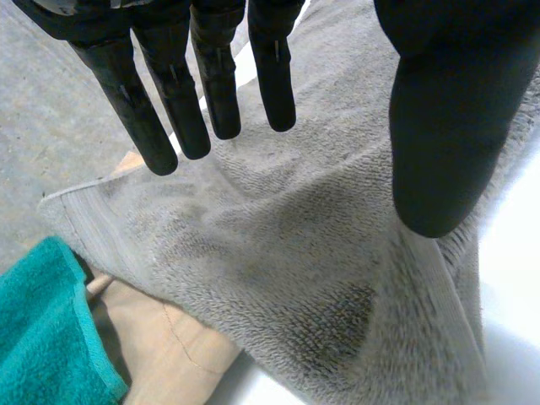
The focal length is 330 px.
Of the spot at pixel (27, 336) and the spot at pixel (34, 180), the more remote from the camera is the spot at pixel (34, 180).
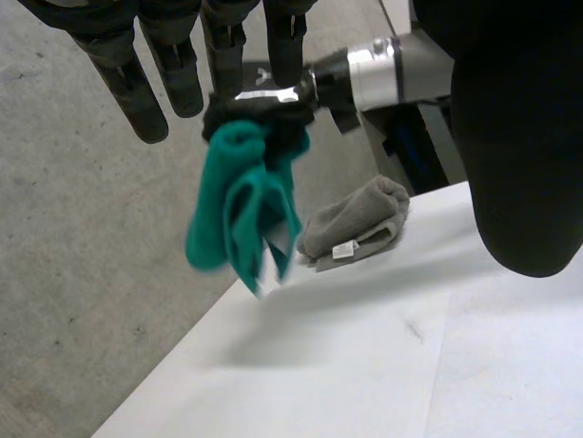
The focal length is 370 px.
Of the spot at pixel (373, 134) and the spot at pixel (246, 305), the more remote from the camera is the spot at pixel (373, 134).
